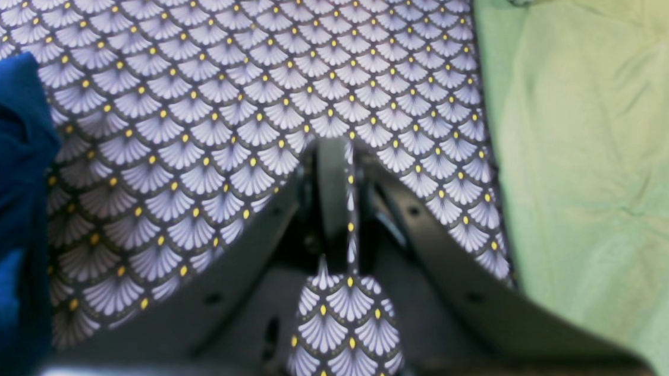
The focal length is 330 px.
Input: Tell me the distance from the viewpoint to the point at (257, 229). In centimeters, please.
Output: ~7.8 centimeters
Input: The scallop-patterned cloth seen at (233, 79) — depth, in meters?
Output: ~0.275 meters
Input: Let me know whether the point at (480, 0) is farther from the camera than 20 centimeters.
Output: yes
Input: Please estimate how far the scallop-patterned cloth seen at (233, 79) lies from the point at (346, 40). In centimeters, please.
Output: ~11.4 centimeters
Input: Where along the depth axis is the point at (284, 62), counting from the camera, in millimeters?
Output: ~287 millimeters
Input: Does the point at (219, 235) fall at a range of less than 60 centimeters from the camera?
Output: yes
